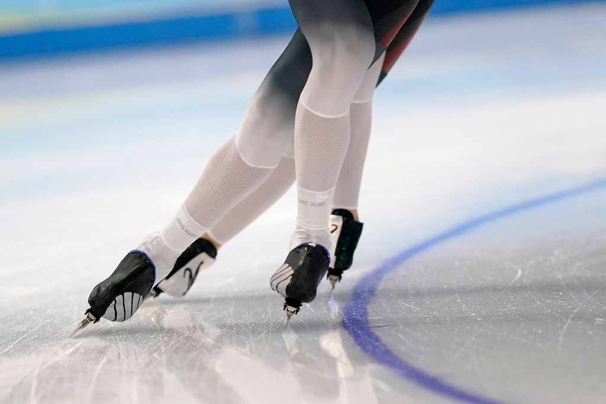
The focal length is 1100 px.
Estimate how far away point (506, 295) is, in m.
2.446
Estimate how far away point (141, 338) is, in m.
2.359
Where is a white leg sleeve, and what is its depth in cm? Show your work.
Position in the image: (317, 170)
Edges: (310, 241), (323, 115)
Size in the image = sqrt((323 - 310)^2 + (241 - 115)^2) = 127 px
Real size: about 26.5 cm
Depth = focal length * real size / size in the image = 1100 * 26.5 / 127 = 229.5 cm
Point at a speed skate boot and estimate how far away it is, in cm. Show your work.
Position in the image: (121, 291)
Edges: (73, 334), (150, 259)
Size in the image = sqrt((150 - 73)^2 + (334 - 259)^2) = 107 px
Real size: about 23.3 cm
Depth = focal length * real size / size in the image = 1100 * 23.3 / 107 = 239.5 cm
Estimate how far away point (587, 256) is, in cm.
267.5
